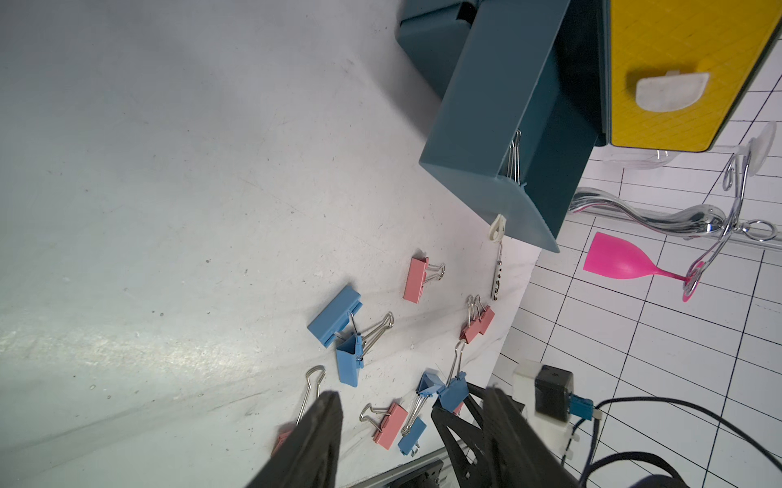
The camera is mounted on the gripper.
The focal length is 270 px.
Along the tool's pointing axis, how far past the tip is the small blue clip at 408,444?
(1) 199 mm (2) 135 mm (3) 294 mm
1
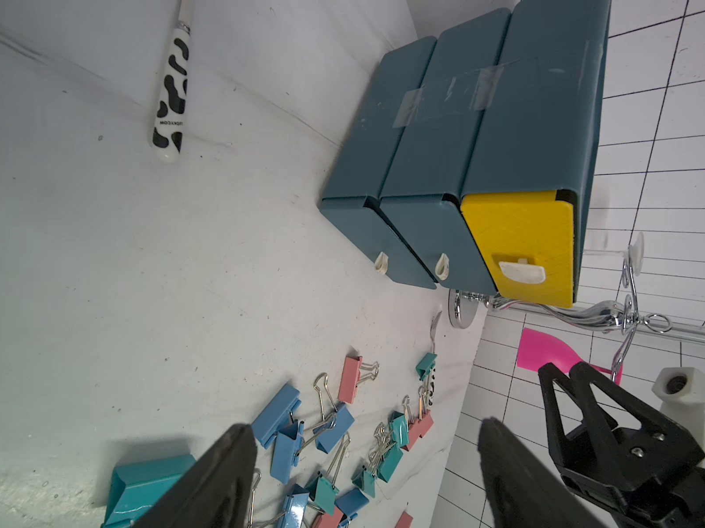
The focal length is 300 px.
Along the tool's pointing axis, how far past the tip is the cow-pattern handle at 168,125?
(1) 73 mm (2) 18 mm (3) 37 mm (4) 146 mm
4
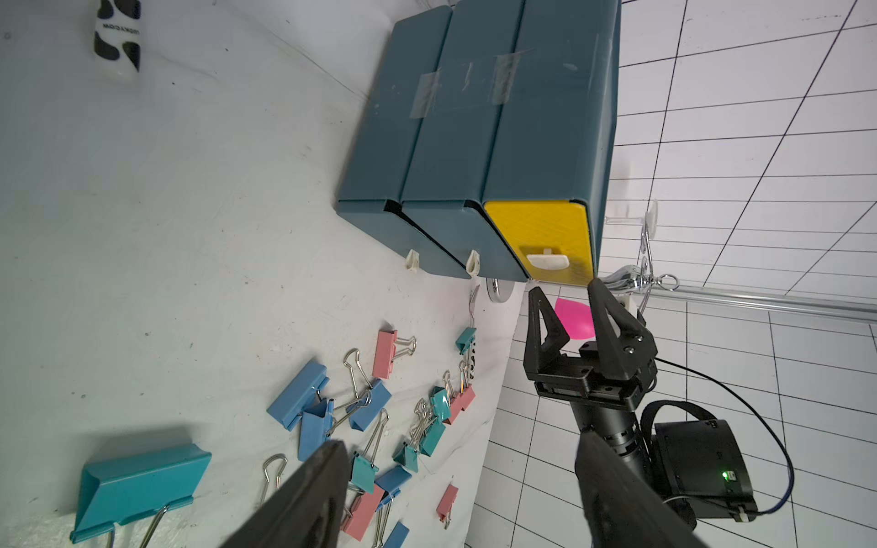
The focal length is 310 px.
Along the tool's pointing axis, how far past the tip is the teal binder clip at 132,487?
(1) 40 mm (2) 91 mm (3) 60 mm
1
